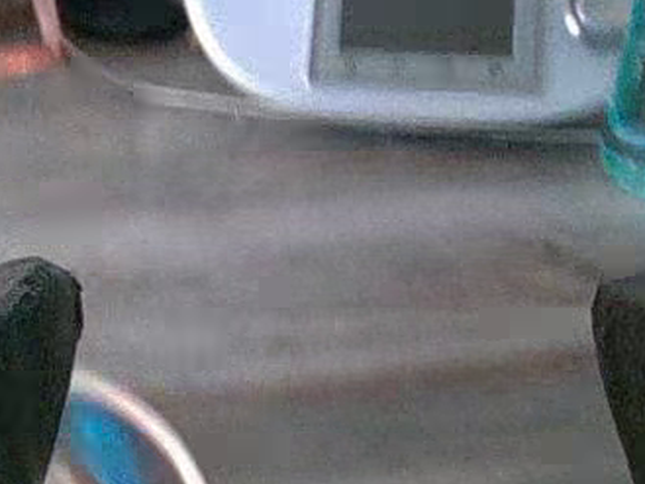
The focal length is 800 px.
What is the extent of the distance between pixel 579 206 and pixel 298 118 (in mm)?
160

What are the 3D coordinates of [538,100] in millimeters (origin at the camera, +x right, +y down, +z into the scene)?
(106, -69, 399)

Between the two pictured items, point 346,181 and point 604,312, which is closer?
point 604,312

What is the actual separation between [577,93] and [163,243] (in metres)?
0.215

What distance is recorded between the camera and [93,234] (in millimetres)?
335

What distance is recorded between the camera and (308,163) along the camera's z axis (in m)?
0.394

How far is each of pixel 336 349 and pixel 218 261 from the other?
72 millimetres

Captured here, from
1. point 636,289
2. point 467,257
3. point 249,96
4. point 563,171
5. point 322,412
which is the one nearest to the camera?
point 636,289

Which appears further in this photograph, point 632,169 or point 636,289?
point 632,169

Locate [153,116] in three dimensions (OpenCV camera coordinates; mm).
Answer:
(-94, -70, 443)

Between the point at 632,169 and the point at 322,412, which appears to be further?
the point at 632,169

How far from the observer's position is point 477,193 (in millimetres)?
369

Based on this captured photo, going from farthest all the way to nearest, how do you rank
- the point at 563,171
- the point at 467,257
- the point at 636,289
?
1. the point at 563,171
2. the point at 467,257
3. the point at 636,289

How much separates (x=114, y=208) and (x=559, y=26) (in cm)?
23.4

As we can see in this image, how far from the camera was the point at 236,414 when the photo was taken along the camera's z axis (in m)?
0.242

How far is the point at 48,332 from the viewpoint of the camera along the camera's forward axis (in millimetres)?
89

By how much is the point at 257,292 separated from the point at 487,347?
0.282ft

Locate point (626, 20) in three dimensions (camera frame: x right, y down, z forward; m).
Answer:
(0.147, -0.108, 0.397)

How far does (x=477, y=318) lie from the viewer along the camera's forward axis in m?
0.287

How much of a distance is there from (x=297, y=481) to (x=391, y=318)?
0.273ft

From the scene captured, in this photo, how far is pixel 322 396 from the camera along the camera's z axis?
0.250 m

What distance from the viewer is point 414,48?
1.335 feet

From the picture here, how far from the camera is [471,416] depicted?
244mm
